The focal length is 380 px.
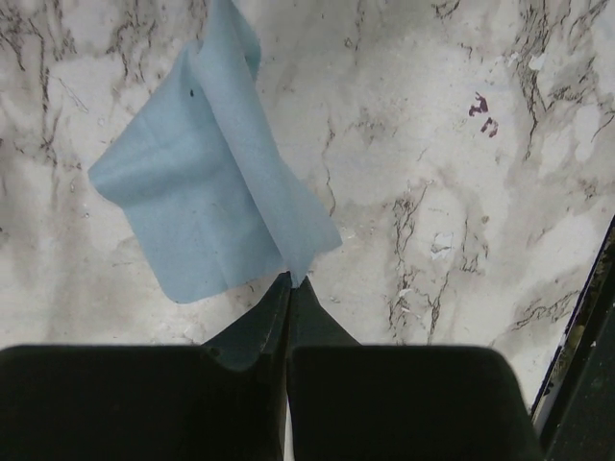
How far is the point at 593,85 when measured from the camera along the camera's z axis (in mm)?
180

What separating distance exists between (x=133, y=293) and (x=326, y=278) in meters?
0.09

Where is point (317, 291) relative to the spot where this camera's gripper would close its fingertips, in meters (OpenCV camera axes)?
(0.010, 0.009, 0.035)

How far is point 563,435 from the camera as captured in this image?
225mm

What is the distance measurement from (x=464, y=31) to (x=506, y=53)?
0.076 feet

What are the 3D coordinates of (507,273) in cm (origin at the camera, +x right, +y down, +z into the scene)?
(10.3, 2.0, 19.6)

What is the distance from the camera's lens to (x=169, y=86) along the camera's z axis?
0.15 metres

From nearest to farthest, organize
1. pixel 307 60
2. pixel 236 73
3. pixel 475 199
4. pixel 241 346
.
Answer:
pixel 241 346
pixel 236 73
pixel 307 60
pixel 475 199

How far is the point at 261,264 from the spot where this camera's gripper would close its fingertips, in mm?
33

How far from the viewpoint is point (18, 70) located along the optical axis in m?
0.15

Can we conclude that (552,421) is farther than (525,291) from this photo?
Yes

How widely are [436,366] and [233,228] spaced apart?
14.8cm

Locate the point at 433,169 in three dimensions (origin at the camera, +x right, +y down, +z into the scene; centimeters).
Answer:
(5.9, -3.1, 17.9)

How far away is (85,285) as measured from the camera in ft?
0.56

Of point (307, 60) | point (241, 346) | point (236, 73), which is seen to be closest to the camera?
point (241, 346)

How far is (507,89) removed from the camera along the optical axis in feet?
0.57

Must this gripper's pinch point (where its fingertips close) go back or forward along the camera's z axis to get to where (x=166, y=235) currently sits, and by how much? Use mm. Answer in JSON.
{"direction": "forward", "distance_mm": 20}

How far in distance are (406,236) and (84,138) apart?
151 mm

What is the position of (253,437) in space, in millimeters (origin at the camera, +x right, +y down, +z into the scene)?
(-9, 33, 61)

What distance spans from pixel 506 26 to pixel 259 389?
191mm

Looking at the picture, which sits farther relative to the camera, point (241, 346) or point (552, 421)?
point (552, 421)

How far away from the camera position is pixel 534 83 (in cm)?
17.6

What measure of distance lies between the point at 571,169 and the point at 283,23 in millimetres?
156

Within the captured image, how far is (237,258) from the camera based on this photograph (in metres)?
0.17

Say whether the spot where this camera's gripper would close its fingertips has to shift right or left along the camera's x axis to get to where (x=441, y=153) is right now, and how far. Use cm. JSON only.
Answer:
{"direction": "right", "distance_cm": 6.9}

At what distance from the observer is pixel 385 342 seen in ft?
0.64
